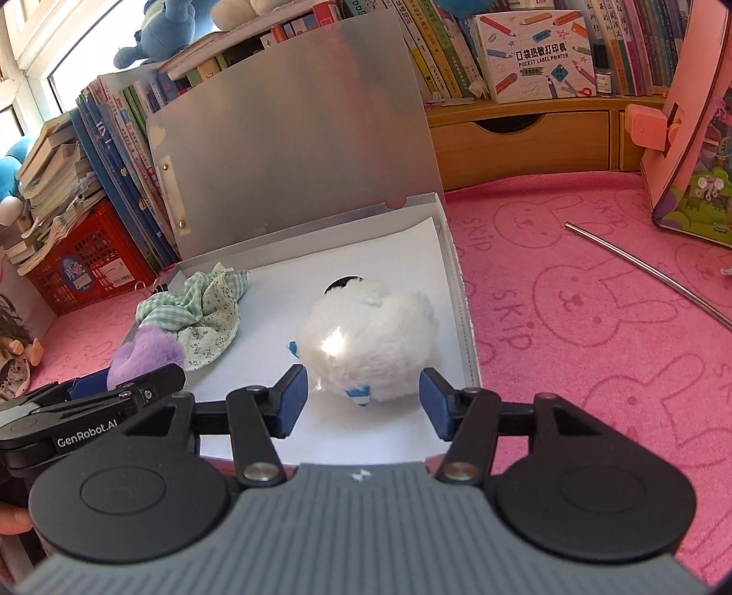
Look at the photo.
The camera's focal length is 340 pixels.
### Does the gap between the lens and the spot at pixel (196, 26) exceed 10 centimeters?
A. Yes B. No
A. Yes

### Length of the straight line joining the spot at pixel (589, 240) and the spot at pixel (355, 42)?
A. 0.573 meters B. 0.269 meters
B. 0.269 meters

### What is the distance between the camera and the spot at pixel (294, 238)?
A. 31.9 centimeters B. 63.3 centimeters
A. 31.9 centimeters

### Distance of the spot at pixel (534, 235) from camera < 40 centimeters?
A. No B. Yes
B. Yes

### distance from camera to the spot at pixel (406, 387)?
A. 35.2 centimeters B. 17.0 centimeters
B. 17.0 centimeters

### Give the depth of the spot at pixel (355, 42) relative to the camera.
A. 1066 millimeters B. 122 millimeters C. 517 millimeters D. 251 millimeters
D. 251 millimeters

